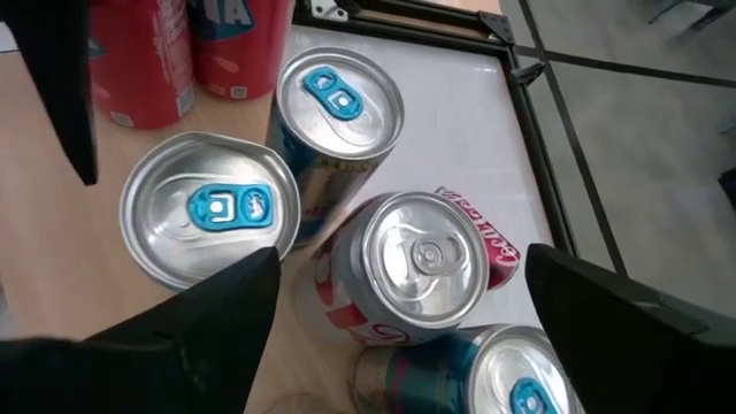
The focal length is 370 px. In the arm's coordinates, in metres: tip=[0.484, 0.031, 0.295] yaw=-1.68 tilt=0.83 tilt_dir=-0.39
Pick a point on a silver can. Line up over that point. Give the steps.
Silver can: pixel (392, 283)
Going straight down, the gripper lands at: (373, 288)
Gap right in the picture ≈ 0.007 m
Gap up in the picture ≈ 0.002 m
Picture right, in the arm's axes = (cos(yaw), sin(yaw)) = (cos(-1.68), sin(-1.68)) = (-0.109, -0.994)
Picture up, in the arm's axes = (-sin(yaw), cos(yaw)) = (0.994, -0.109)
Move = gap right × picture right + gap up × picture up = 0.007 × (-0.109, -0.994) + 0.002 × (0.994, -0.109) = (0.001, -0.007) m
Target = tip + move = (0.484, 0.031) + (0.001, -0.007) = (0.485, 0.024) m
Length of the move = √(0.001² + (-0.007)²) = 0.007 m
Lined up before moving (within 0.02 m)? 0.007 < 0.02, so yes
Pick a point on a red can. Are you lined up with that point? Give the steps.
Red can: pixel (142, 70)
Going straight down, the gripper lands at: (373, 288)
Gap right in the picture ≈ -0.113 m
Gap up in the picture ≈ 0.116 m
Picture right, in the arm's axes = (cos(yaw), sin(yaw)) = (cos(-1.68), sin(-1.68)) = (-0.109, -0.994)
Picture up, in the arm's axes = (-sin(yaw), cos(yaw)) = (0.994, -0.109)
Move = gap right × picture right + gap up × picture up = -0.113 × (-0.109, -0.994) + 0.116 × (0.994, -0.109) = (0.128, 0.100) m
Target = tip + move = (0.484, 0.031) + (0.128, 0.100) = (0.612, 0.131) m
Length of the move = √(0.128² + 0.100²) = 0.162 m
Lined up (within 0.02 m)? 0.162 ≥ 0.02, so no
